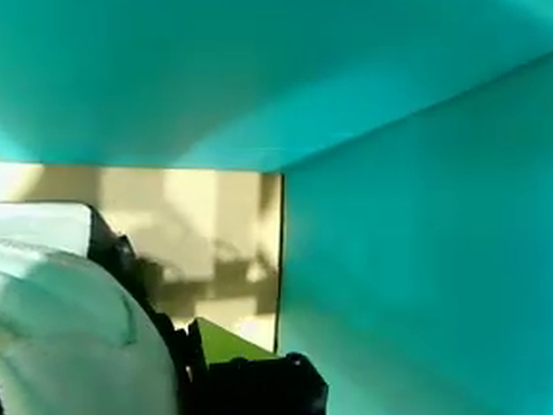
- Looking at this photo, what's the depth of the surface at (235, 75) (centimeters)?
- 6.6 cm
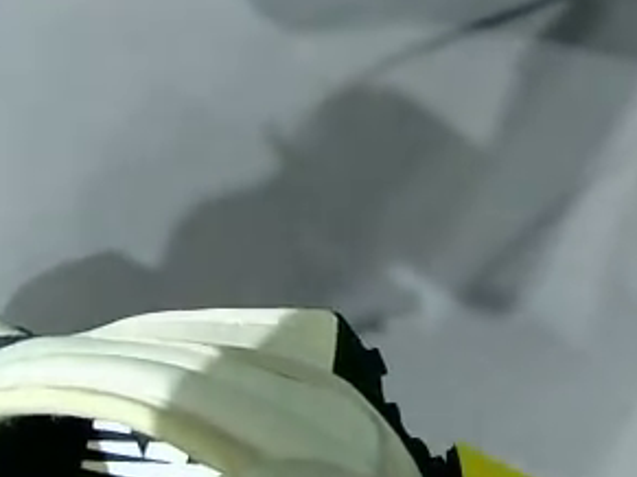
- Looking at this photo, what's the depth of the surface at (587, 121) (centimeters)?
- 33.3 cm
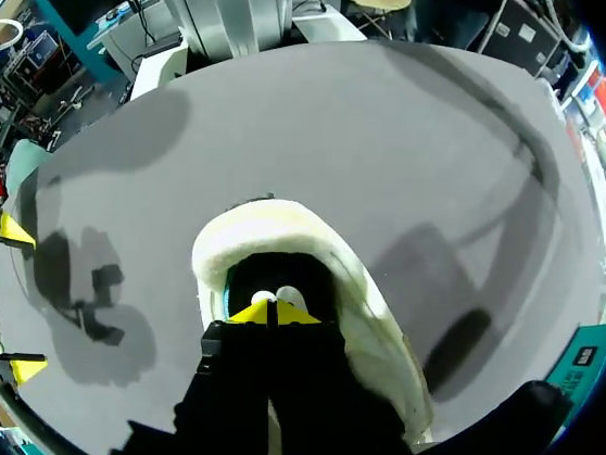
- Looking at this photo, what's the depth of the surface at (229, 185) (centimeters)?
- 20.1 cm
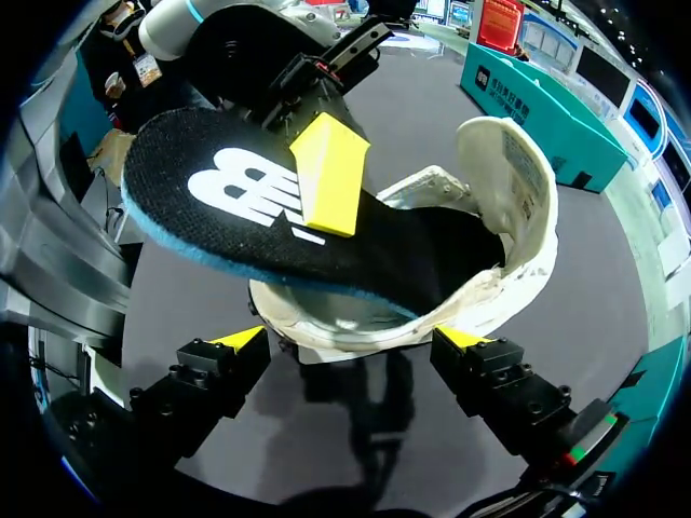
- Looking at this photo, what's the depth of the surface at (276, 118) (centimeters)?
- 11.3 cm
